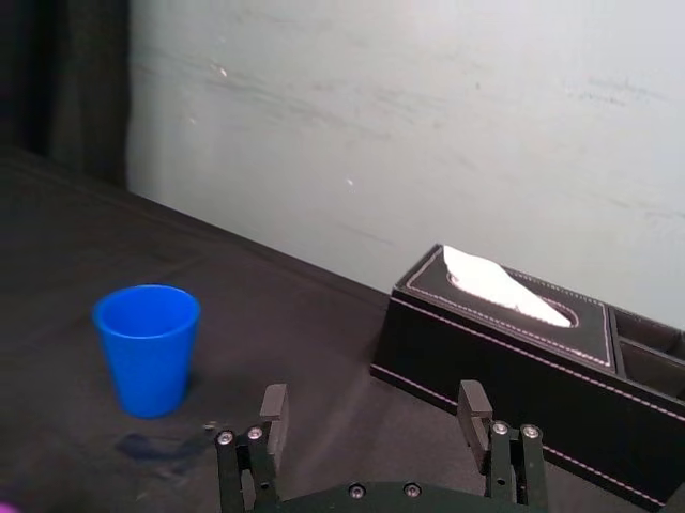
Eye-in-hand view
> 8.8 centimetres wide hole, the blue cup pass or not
Yep
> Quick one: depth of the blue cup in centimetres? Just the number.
26.3
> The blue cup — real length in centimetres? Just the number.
9.6
